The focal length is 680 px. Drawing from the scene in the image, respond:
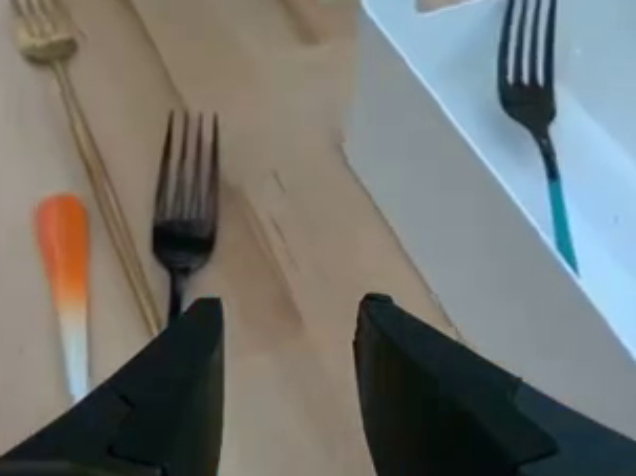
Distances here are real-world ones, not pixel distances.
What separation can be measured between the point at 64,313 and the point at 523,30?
230mm

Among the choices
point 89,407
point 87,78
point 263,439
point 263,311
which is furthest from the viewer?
point 87,78

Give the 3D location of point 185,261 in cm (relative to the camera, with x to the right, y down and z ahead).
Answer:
(-5.3, 0.9, 26.9)

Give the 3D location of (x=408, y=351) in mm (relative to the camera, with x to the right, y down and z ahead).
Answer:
(11, 14, 88)

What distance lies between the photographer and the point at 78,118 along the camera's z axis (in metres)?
0.296

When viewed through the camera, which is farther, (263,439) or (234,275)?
(234,275)

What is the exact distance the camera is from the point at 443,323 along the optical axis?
0.277 metres

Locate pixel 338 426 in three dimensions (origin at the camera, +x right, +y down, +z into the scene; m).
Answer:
(0.007, 0.067, 0.248)

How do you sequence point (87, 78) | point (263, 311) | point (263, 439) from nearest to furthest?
point (263, 439)
point (263, 311)
point (87, 78)

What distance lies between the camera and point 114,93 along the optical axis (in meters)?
0.308

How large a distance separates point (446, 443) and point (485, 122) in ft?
0.888

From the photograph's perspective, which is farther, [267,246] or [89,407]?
[267,246]

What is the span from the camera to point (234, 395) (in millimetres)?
247

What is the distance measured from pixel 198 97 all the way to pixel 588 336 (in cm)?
19.8

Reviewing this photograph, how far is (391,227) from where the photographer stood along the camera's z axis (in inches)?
11.65

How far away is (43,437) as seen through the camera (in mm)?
62

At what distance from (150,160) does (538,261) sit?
166 millimetres

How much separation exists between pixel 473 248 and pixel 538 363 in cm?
4.2

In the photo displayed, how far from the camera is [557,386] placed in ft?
0.747

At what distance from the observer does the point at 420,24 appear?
29.5 cm

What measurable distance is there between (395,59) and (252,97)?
102 mm

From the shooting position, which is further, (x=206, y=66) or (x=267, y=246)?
(x=206, y=66)

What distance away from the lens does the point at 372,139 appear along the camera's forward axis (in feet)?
0.913
